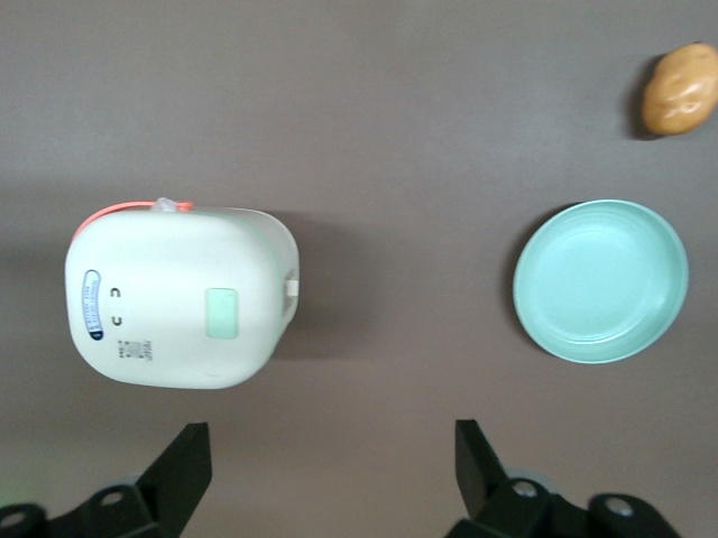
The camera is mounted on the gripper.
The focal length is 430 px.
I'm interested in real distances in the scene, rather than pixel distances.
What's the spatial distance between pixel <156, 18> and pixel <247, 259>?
346 millimeters
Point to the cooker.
<181, 298>
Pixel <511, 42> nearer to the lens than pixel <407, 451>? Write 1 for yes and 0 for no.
1
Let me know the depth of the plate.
518 millimeters
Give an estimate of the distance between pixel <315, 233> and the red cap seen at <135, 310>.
I don't see any red cap in this image.
